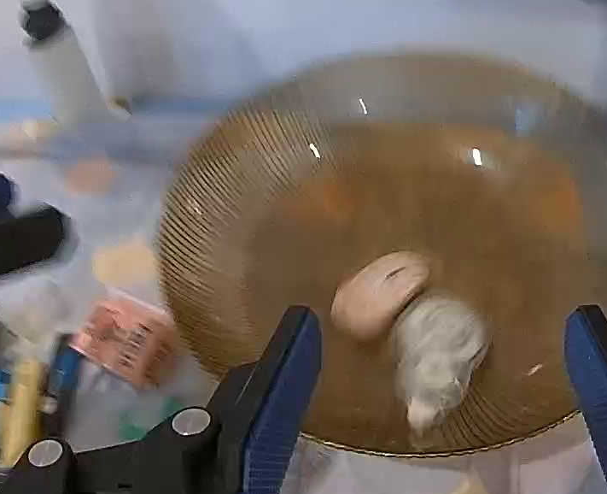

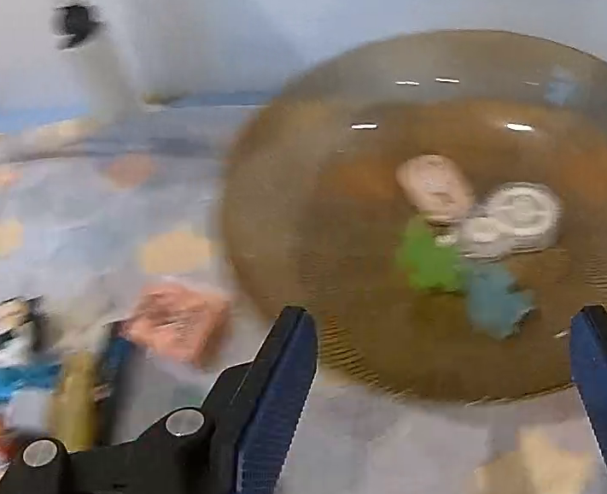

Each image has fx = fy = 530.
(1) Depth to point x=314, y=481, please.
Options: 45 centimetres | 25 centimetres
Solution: 25 centimetres
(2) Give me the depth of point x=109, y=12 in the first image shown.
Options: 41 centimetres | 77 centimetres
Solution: 41 centimetres
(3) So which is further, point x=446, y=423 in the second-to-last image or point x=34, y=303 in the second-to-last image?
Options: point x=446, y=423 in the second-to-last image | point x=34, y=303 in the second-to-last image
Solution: point x=34, y=303 in the second-to-last image
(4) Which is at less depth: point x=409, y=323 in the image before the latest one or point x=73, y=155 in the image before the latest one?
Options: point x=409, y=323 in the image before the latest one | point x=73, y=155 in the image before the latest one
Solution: point x=409, y=323 in the image before the latest one
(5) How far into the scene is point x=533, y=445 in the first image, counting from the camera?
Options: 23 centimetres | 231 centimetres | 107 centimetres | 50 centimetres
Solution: 23 centimetres
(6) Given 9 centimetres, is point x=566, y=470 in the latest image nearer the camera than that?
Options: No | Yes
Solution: No
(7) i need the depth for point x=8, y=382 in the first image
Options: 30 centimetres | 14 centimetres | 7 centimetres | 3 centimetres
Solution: 30 centimetres
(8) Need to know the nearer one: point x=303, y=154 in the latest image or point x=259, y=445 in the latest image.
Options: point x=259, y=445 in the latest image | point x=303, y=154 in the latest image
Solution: point x=259, y=445 in the latest image
